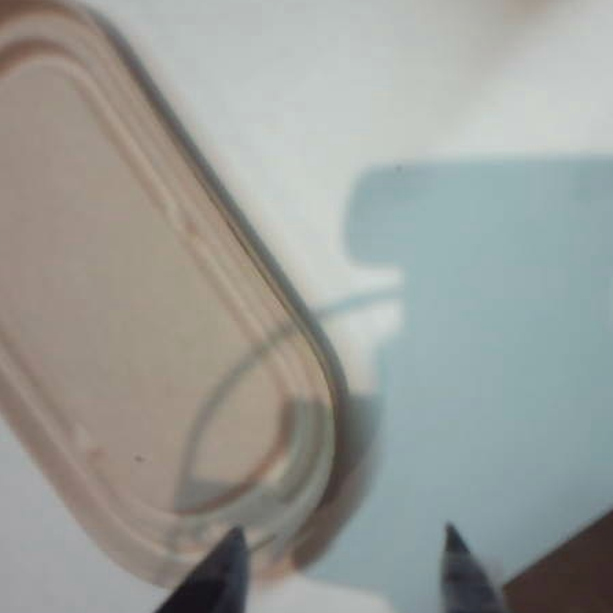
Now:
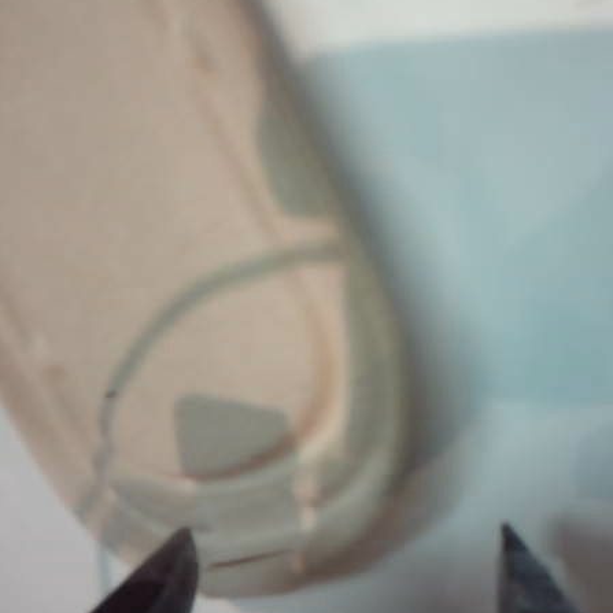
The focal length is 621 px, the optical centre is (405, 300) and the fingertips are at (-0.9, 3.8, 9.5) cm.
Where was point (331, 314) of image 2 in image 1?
[290, 379]
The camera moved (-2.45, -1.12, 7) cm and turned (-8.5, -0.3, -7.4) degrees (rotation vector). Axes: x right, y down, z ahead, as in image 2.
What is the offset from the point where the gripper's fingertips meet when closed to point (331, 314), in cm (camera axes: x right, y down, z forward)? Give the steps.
In image 1: (290, 379)
Lens distortion: small
Corrected for the turn = (290, 379) rotated by (8.5, 0.3, 7.4) degrees = (291, 272)
Shift in y = 272 − 314 = -42 px
Pixels from centre = 272 − 300 = -28 px
Depth = (focal length × move down − pixels from centre × move ahead) ÷ shift = (621 × (-1.12) − (-28) × 7) ÷ (-42) = (-695.52 − (-196)) ÷ (-42) = -499.52 ÷ (-42) = 11.9 cm
Right of the camera = (x − centre x) × depth ÷ focal length = (331 − 405) × 11.9 ÷ 621 = -1.4 cm
Down from the camera = (y − centre y) × depth ÷ focal length = (314 − 300) × 11.9 ÷ 621 = 0.3 cm
Offset = (right, down, depth) − fingertips = (-1.4, 0.3, 11.9) − (-0.9, 3.8, 9.5) = (-0.5, -3.5, 2.4) cm
Between the fingers? no
